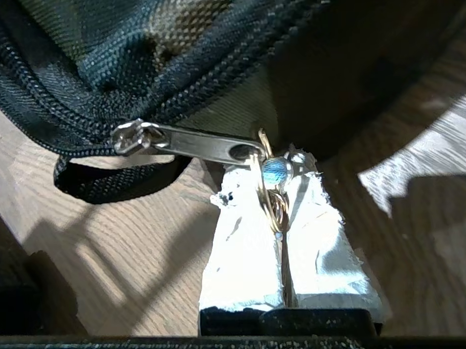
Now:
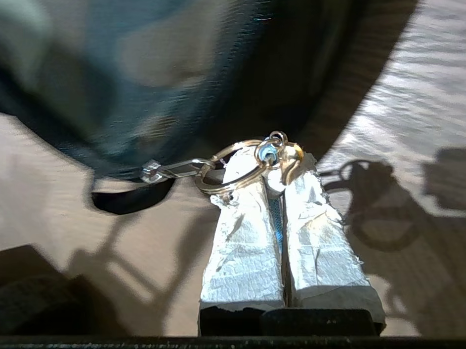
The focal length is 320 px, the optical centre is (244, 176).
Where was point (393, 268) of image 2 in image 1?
[460, 331]
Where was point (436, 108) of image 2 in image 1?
out of view
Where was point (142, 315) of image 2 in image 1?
[109, 316]
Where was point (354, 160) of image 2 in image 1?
[437, 177]
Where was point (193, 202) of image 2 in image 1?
[201, 190]
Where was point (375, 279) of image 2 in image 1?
hidden
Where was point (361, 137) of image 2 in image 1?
[456, 148]
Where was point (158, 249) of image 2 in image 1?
[145, 239]
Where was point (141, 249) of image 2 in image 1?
[124, 235]
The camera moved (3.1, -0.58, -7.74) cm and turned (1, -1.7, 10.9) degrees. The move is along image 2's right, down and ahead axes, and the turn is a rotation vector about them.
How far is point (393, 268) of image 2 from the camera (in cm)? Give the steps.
Match in image 1: (460, 331)
Lens distortion: small
Without the rotation = (460, 331) rotated by (-1, 1.7, -10.9) degrees = (503, 295)
Parallax in x = 503 - 393 = 110 px
Pixels from centre = 503 - 244 = 259 px
Depth = (focal length * move right - pixels from centre * move ahead) / parallax = (320 * 3.1 - 259 * (-7.74)) / 110 = (992 - (-2004.66)) / 110 = 2996.66 / 110 = 27.2 cm
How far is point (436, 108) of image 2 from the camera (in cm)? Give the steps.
Match in image 1: out of view, so can't triangulate
Estimated depth ~ 24.8 cm
